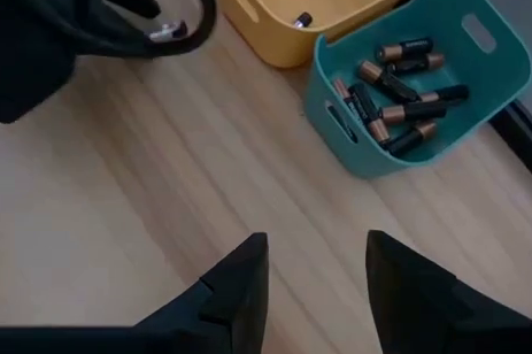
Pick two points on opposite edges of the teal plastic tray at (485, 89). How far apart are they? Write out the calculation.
Physical size ≈ 15.6 cm
Edges: (322, 137), (496, 10)
Size in pixels = √((496 − 322)² + (137 − 10)²) = 215 px
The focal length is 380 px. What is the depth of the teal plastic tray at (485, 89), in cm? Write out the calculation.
Distance from the camera = focal length × physical size / size in pixels = 380 × 15.6 / 215 = 27.6 cm
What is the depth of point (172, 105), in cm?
25.8
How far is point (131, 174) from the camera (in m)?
0.239
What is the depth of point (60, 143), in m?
0.235
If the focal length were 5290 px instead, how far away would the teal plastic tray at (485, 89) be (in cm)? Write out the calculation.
Distance from the camera = focal length × physical size / size in pixels = 5290 × 15.6 / 215 = 383.8 cm
